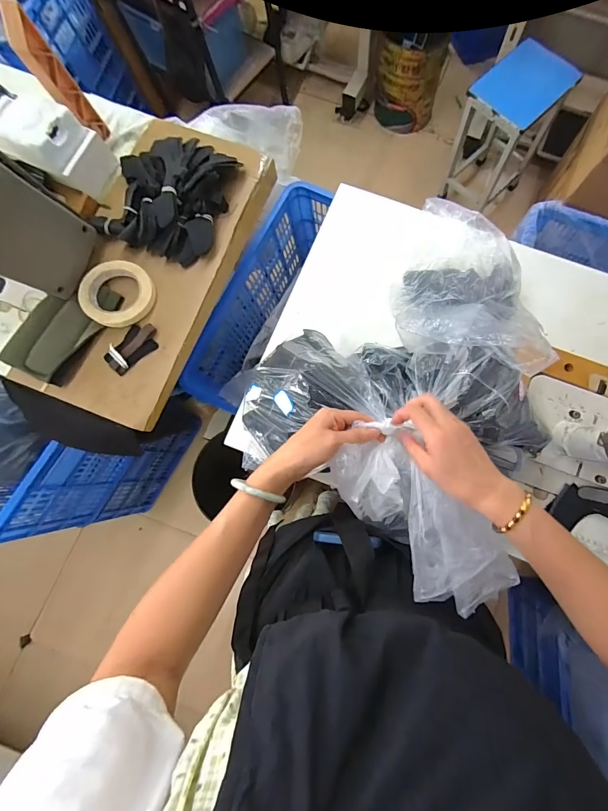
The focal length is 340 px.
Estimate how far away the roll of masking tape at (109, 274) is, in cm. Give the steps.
Endpoints: (76, 294), (156, 294)
Actual span ≈ 13.4 cm
Span in pixels = 156 - 76 = 80 px
Distance = focal length * actual span / span in pixels = 340 * 13.4 / 80 = 57.0 cm
